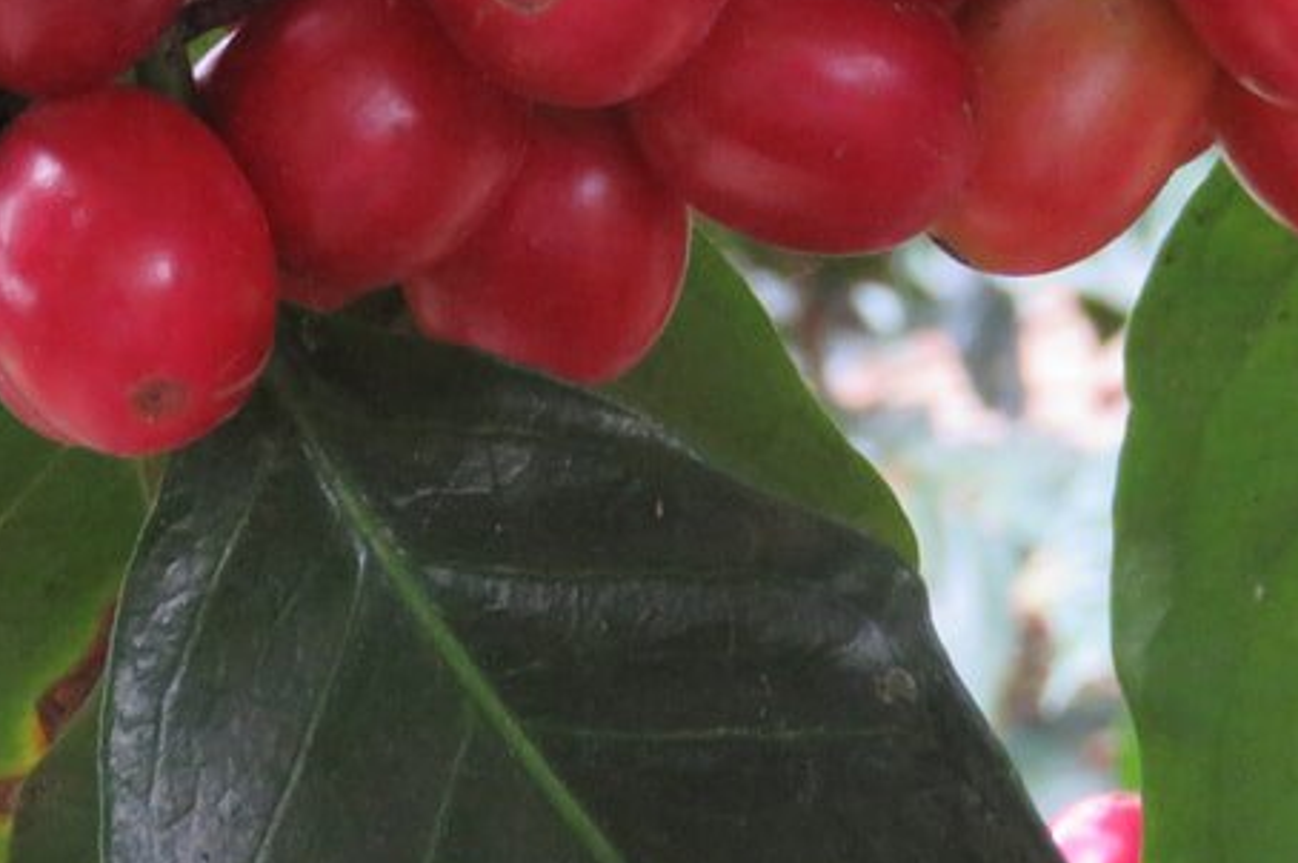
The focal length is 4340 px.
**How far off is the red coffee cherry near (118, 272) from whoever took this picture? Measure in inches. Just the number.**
7.0

